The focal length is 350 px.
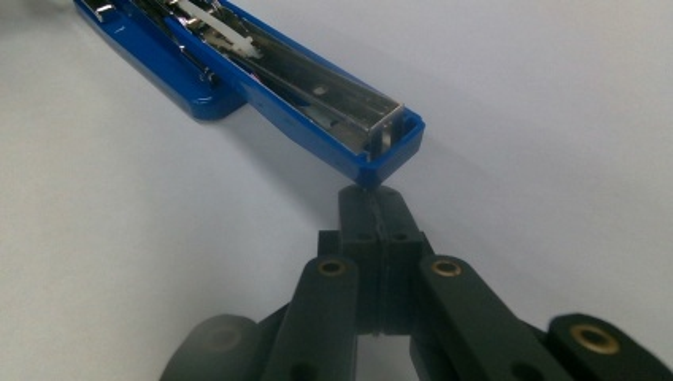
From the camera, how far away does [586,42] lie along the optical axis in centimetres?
17.7

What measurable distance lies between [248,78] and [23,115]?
117 millimetres

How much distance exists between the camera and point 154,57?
0.16 meters

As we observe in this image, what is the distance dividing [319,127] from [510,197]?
0.08m

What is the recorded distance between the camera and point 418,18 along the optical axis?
7.39 inches

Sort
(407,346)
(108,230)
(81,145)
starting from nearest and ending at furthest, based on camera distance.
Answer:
(407,346) < (108,230) < (81,145)

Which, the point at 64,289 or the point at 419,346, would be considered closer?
the point at 419,346

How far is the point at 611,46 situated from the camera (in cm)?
17.5

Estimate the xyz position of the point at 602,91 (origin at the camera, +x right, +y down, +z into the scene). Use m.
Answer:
(0.124, -0.046, 0.159)

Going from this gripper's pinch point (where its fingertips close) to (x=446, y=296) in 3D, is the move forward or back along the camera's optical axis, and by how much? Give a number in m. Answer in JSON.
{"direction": "back", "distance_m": 0.051}

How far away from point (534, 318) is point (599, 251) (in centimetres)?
3.7

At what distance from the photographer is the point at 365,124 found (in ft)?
0.33

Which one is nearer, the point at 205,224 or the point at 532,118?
the point at 205,224

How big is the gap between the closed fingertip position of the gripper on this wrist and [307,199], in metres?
0.03

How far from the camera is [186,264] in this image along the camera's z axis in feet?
0.39

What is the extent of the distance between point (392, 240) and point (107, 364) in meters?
0.10

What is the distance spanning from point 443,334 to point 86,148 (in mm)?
156

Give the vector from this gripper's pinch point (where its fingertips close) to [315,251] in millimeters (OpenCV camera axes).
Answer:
(-16, 15, 8)

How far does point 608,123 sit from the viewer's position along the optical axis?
0.15 meters

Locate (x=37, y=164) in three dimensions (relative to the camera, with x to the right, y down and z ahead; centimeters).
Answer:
(-12.3, -1.1, 14.0)

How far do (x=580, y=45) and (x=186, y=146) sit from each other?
0.652 ft

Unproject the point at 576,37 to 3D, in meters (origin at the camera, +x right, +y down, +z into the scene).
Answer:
(0.126, -0.080, 0.179)

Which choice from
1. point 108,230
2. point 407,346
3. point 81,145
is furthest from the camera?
point 81,145

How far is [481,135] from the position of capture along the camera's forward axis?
146mm

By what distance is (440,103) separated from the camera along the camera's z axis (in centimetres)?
15.6

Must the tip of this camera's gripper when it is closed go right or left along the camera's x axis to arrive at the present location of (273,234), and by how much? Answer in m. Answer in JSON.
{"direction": "left", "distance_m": 0.031}

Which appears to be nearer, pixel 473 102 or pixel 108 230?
pixel 108 230
